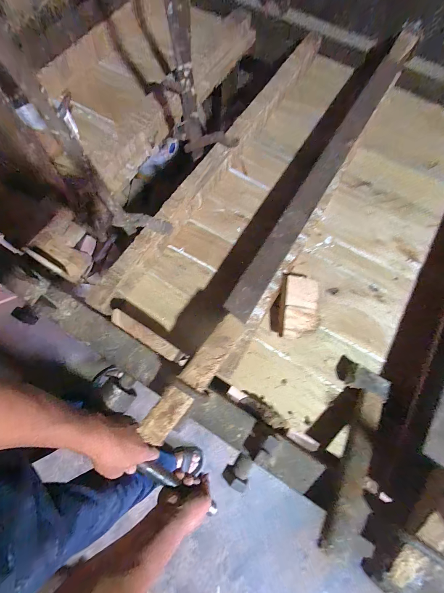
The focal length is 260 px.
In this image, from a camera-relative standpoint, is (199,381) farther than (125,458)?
No

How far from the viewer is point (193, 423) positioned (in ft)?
3.662

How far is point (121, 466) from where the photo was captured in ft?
1.346

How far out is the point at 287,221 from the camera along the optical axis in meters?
0.486

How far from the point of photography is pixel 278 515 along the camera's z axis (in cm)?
103.0

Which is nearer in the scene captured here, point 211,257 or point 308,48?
point 211,257

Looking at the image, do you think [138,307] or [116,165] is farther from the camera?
[116,165]

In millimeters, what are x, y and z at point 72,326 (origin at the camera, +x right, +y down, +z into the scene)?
(-264, 53, 450)

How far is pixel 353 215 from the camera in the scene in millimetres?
598

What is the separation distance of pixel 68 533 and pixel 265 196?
82.0cm

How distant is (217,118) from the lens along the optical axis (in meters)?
1.131

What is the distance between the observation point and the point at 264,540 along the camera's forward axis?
1000 millimetres

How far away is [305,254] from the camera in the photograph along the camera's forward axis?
56.0 centimetres

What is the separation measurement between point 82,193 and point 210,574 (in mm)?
1350

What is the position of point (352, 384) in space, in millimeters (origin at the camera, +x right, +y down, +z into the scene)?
(233, 157, 455)

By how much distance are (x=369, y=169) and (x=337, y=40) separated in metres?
0.409

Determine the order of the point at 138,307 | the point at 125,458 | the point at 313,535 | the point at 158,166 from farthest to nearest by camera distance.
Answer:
the point at 158,166 → the point at 313,535 → the point at 138,307 → the point at 125,458

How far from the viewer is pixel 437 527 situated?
318mm

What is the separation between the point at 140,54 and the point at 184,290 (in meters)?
0.789

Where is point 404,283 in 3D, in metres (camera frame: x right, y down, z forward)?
(0.390, -0.027, 0.545)

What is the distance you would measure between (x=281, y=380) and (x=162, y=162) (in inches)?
48.53

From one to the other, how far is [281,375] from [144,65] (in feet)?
3.300

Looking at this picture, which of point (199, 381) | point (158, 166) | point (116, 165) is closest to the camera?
point (199, 381)
